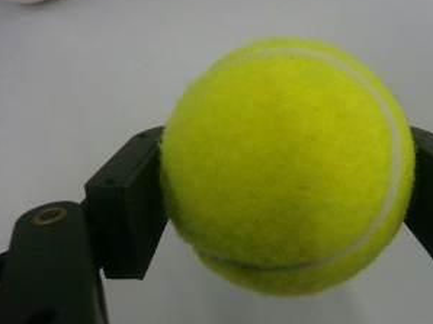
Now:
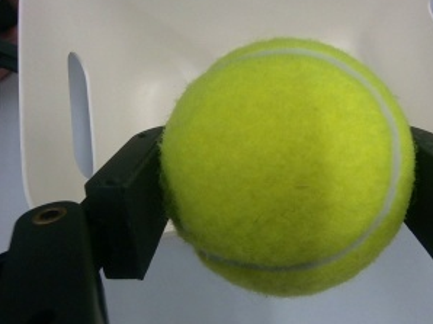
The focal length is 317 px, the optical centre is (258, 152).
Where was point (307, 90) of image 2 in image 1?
moved
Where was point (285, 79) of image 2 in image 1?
moved
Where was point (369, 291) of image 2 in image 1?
[273, 1]
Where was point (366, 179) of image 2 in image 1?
moved
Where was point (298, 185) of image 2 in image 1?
moved
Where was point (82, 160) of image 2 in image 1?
out of view
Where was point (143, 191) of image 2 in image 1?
on the gripper
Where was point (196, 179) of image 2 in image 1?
moved
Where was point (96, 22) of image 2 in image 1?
out of view
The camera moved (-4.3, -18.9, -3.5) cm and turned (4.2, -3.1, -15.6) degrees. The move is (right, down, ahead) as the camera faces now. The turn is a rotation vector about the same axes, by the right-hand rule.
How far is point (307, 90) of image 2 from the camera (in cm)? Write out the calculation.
Same point in image 1: it moved, so can't triangulate
Depth by eye ≈ 5.7 cm
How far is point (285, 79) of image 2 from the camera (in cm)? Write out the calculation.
Same point in image 1: it moved, so can't triangulate
Depth by eye ≈ 5.8 cm
